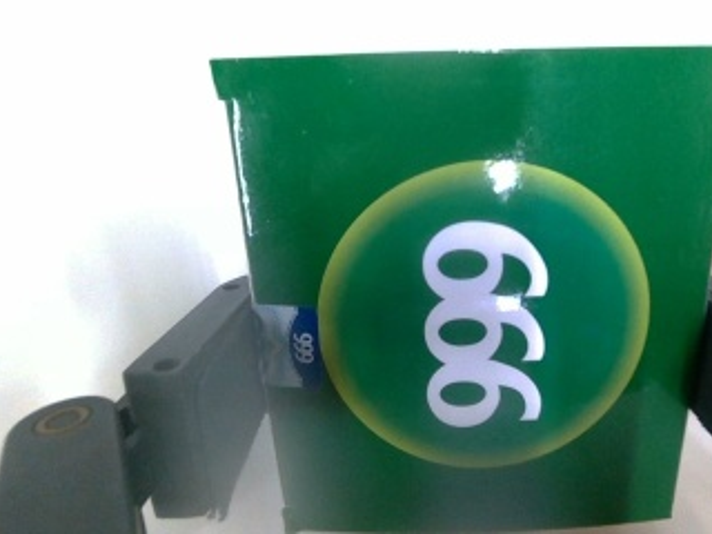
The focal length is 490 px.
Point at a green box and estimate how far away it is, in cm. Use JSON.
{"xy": [479, 188], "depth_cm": 7.1}
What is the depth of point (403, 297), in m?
0.076
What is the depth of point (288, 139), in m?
0.069
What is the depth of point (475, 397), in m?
0.080
